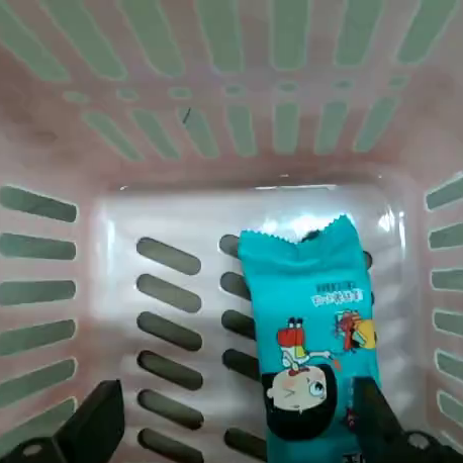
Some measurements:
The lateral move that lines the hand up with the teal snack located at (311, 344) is one inch to the right.
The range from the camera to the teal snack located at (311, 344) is six inches.
